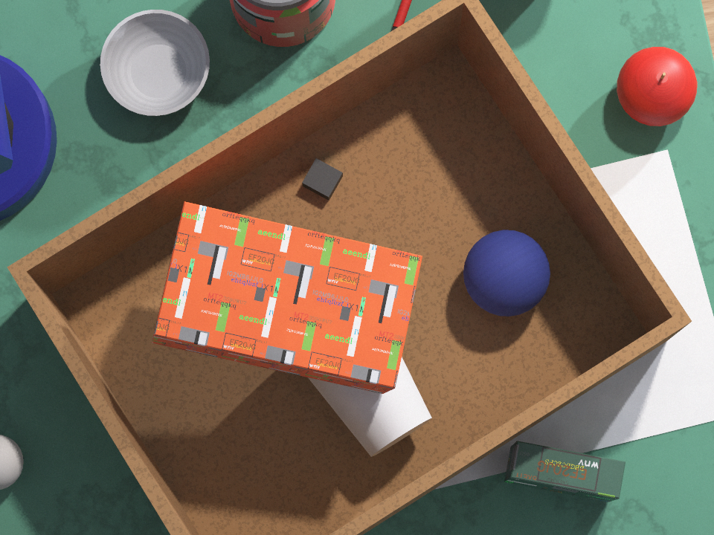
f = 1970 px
please estimate depth for the bowl @ (x=155, y=62)
In m, please.
Answer:
1.58 meters.
Please tell me the depth of the ball @ (x=506, y=273) as seen from the camera. In m, please.
Answer:
1.49 meters.
What distance separates the box @ (x=564, y=472) from the camera? In m, please.
Answer:
1.47 meters.
From where this photo was taken, how far away is the point at (x=55, y=145)? In m, please.
Answer:
1.57 meters.
How far does the camera sit from the point at (x=466, y=47)? In m, please.
Answer:
1.56 meters.
